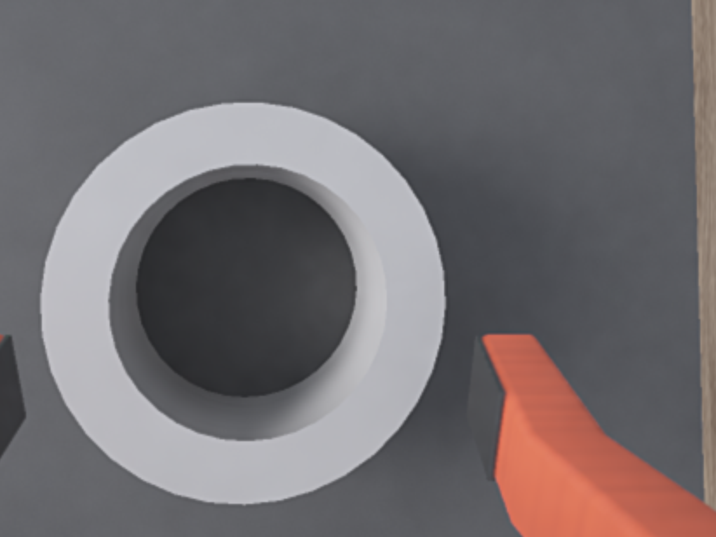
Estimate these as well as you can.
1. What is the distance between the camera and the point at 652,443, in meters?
About 0.260 m.
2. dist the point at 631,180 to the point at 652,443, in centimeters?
About 10.0 cm.
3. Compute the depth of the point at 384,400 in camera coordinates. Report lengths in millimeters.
About 190 mm.
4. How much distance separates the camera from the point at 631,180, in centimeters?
About 25.2 cm.
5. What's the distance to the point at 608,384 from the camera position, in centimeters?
About 25.5 cm.
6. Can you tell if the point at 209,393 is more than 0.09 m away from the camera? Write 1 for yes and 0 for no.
1
